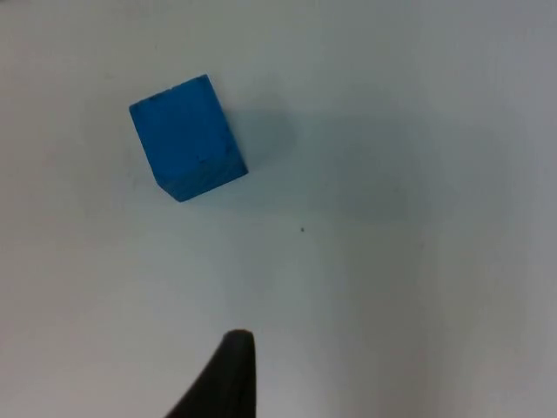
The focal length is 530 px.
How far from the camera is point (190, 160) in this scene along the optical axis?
293 mm

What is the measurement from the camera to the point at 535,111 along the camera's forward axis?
33.4 centimetres

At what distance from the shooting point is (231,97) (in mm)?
353

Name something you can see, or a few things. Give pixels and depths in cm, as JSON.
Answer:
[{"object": "block", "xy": [187, 138], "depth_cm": 29.6}]

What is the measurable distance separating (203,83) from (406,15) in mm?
150

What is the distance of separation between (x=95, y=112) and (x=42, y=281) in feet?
0.381

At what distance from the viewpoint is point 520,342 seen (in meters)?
0.307

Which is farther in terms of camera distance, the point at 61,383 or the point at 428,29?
the point at 428,29

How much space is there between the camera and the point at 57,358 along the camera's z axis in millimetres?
327

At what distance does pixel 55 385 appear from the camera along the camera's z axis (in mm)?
324

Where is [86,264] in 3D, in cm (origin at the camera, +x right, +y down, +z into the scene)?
(-12.1, 2.5, 33.8)

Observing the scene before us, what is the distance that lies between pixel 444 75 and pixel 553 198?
0.102m

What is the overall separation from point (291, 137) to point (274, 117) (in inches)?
0.69

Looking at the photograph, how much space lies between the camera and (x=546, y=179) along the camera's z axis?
0.325m

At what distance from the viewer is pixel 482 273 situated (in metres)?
0.317

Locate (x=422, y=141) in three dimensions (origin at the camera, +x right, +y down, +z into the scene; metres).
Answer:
(0.091, -0.052, 0.336)

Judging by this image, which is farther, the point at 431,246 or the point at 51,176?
the point at 51,176
